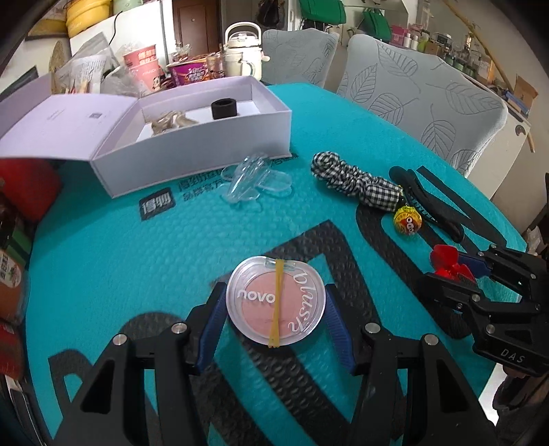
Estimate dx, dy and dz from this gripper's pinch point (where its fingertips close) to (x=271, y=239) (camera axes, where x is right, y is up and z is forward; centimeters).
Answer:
(-0.1, 2.9, 3.2)

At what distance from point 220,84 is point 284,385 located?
429 mm

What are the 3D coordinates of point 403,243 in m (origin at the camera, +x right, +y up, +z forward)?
(0.115, -0.010, 0.161)

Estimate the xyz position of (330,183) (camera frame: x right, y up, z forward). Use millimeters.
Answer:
(52, 44, 182)

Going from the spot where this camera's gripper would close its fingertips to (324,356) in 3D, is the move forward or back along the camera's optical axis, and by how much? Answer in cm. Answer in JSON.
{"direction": "back", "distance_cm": 2.0}

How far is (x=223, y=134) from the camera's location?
0.19m

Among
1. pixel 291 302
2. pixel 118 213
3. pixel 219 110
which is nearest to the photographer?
pixel 291 302

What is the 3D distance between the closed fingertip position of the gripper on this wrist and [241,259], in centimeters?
3.5

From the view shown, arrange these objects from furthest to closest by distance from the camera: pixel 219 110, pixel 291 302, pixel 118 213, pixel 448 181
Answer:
pixel 219 110
pixel 448 181
pixel 118 213
pixel 291 302

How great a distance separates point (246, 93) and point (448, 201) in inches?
14.96

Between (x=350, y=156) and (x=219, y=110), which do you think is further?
(x=219, y=110)

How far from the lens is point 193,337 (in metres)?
0.07

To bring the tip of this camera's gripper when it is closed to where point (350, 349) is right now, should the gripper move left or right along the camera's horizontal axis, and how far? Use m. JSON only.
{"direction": "right", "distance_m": 0.029}

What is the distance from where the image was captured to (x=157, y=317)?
0.12 meters

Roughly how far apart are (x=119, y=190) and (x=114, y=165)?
3.5 cm

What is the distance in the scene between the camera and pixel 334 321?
0.09 meters

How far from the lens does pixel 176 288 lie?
5.34 inches

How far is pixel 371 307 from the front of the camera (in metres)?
0.13

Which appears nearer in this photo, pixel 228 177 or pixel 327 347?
pixel 327 347

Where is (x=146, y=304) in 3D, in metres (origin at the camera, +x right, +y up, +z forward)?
(-0.092, -0.052, 0.126)

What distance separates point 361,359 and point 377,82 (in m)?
0.58

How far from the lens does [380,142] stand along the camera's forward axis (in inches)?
10.53

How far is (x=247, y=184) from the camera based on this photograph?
0.18m

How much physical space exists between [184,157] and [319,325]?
0.20 metres

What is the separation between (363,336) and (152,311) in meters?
0.13

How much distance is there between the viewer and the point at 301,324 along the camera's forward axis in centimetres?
10.4
